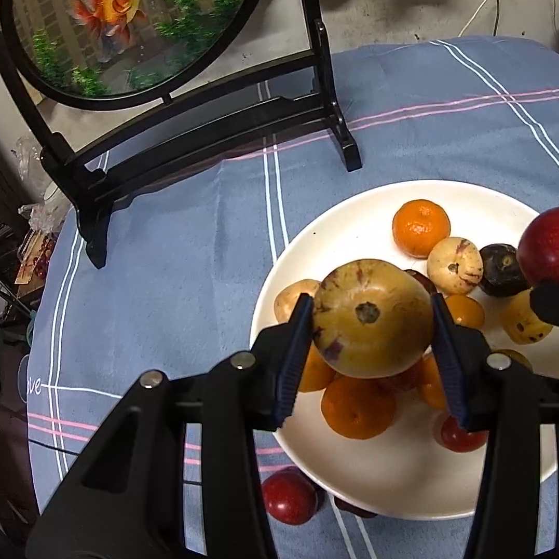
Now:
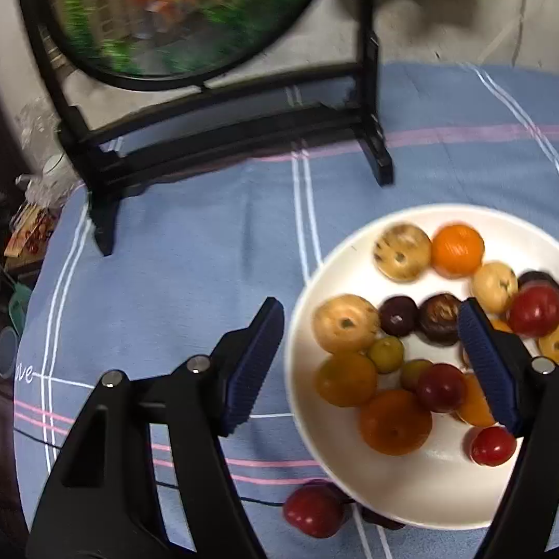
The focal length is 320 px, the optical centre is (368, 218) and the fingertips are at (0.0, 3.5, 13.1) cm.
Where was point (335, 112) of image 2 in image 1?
[296, 103]
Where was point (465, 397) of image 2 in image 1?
[426, 378]
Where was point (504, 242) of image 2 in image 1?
[475, 212]
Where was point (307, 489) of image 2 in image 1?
[278, 475]
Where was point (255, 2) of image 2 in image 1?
[202, 11]
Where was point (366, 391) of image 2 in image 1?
[324, 374]
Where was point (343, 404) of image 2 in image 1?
[306, 389]
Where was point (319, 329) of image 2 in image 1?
[281, 316]
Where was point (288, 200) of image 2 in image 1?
[260, 194]
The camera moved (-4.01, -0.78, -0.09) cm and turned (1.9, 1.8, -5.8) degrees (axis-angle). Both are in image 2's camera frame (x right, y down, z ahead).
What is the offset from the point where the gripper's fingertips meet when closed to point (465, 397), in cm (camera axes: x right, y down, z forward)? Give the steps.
Same point in image 1: (426, 378)
Lens distortion: too large to triangulate
Estimated depth ≈ 16.5 cm
Right of the camera ≈ 5.8 cm
Down from the camera ≈ 10.9 cm
From the fingertips = (right, down, depth) - fingertips = (5.8, 10.9, 16.5) - (0.0, 3.5, 13.1) = (5.8, 7.4, 3.4) cm
Between the fingers? no
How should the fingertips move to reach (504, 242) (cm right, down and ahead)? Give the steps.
Same point in image 1: (475, 212)
Lens distortion: too large to triangulate
Estimated depth ≈ 26.6 cm
Right of the camera ≈ 12.1 cm
Down from the camera ≈ 2.1 cm
From the fingertips = (right, down, depth) - fingertips = (12.1, 2.1, 26.6) - (0.0, 3.5, 13.1) = (12.1, -1.4, 13.5) cm
Between the fingers? no
